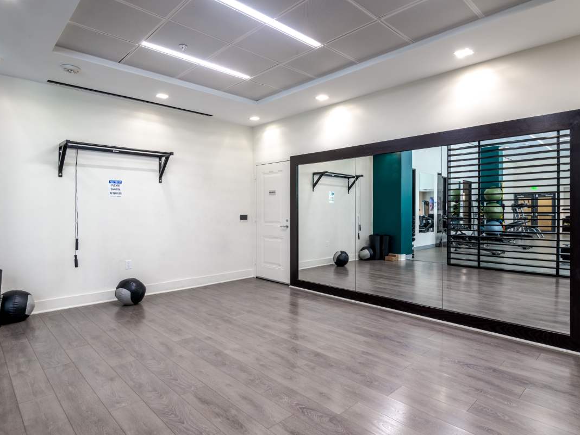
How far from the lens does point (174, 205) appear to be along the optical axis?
5442 millimetres

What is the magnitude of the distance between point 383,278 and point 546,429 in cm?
291

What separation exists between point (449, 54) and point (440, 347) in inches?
112

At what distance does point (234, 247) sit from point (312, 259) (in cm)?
153

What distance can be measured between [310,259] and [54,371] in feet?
11.7

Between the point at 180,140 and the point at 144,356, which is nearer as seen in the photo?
the point at 144,356

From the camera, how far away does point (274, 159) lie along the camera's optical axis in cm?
597

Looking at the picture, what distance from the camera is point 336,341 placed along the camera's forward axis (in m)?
3.24

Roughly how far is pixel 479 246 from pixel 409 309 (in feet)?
3.68

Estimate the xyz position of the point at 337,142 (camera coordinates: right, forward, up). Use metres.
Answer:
(0.71, 4.92, 1.10)

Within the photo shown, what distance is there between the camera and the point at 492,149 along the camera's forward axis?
11.6ft

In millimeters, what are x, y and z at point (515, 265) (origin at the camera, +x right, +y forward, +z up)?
(2687, 3909, -574)

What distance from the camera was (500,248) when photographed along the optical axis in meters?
3.81

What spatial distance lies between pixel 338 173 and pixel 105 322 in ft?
11.7

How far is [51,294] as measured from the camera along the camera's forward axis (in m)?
4.40

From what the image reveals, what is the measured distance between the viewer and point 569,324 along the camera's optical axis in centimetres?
290

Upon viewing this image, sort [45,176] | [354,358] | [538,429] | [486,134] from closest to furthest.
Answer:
1. [538,429]
2. [354,358]
3. [486,134]
4. [45,176]

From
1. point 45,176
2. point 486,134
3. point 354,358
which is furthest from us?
point 45,176

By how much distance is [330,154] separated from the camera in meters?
4.99

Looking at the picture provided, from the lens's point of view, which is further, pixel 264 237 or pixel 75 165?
pixel 264 237

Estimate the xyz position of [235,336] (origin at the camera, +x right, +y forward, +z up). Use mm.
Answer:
(-543, 3417, -1201)

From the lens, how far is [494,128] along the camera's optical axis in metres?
3.33

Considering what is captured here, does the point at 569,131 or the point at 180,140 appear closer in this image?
the point at 569,131
